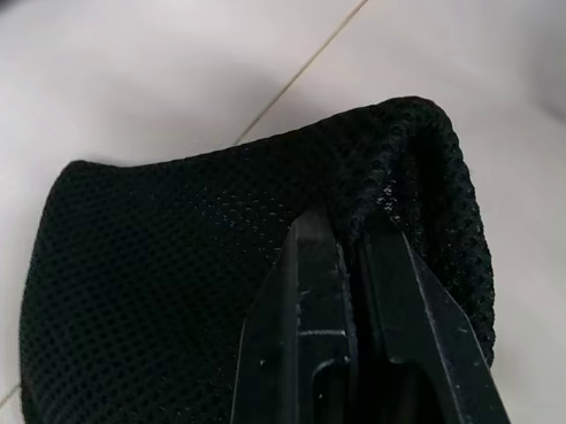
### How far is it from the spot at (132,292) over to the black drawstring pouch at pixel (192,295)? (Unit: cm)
2.3 centimetres

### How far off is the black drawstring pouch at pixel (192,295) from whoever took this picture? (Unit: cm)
13.6 centimetres

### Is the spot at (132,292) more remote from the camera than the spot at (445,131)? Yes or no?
Yes

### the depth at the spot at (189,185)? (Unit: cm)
14.9 centimetres

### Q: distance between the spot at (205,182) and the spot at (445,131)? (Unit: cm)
7.8 centimetres

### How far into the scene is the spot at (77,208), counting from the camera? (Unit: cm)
16.9 centimetres

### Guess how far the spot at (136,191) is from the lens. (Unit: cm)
16.3 centimetres

